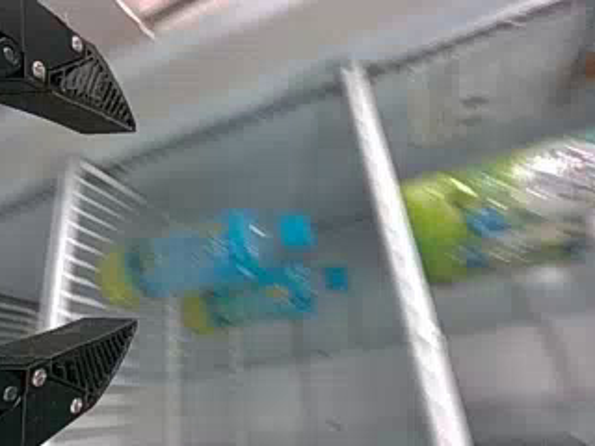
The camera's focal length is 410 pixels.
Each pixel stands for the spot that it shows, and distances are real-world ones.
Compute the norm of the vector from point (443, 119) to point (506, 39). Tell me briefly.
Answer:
roughly 4.0 inches
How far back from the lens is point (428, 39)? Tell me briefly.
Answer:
13.1 inches from the camera.
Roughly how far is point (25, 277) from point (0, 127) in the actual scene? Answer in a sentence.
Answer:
It comes to 16.8 inches.
